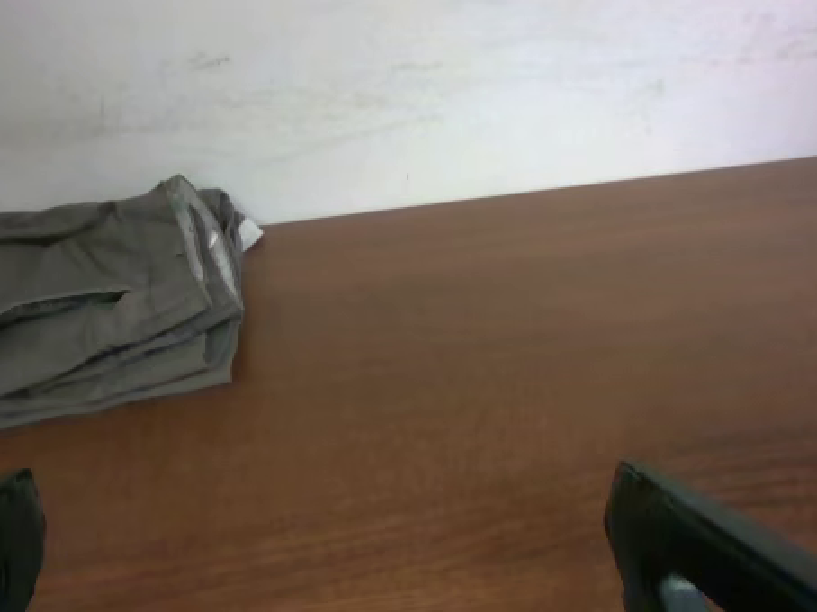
the trousers at (60, 332) sideways distance from gripper ... 186 millimeters to the left
fingertip plane to the trousers at (60, 332) ... 276 millimeters
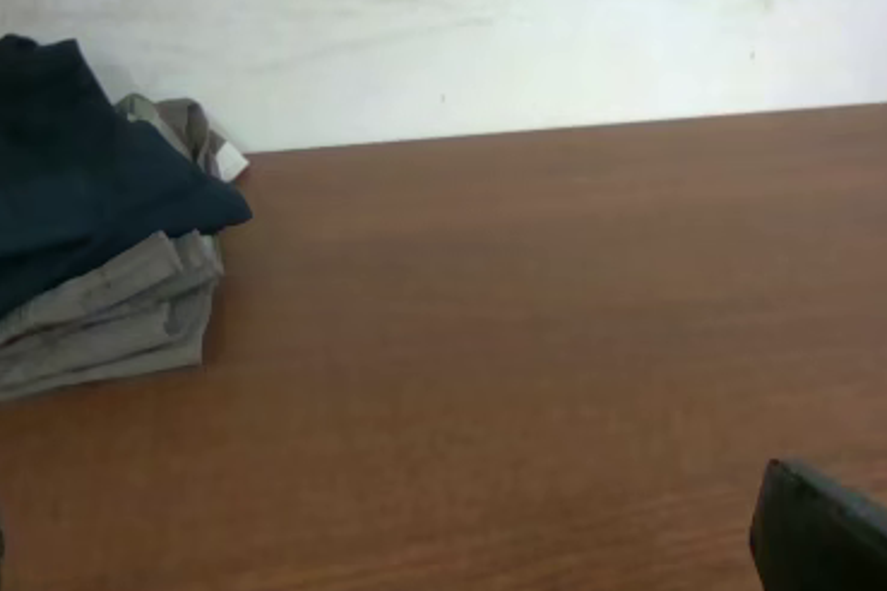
the trousers at (44, 337) sideways distance from gripper ... 168 millimeters to the left
fingertip plane to the trousers at (44, 337) ... 252 millimeters
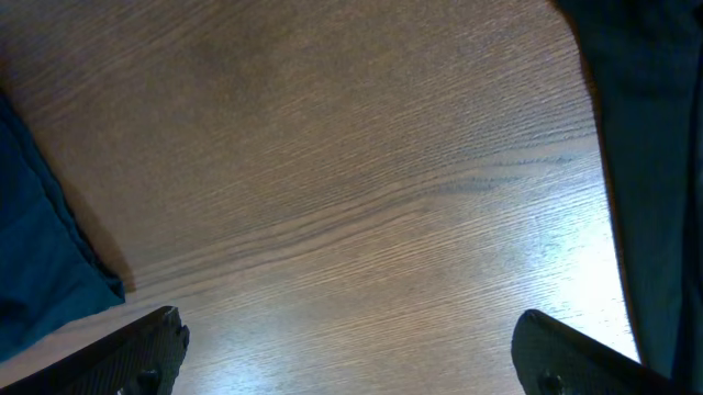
the navy garment at (44, 263) sideways distance from gripper ... 274 millimeters to the left
fingertip plane to the navy garment at (44, 263) ... 189 millimeters
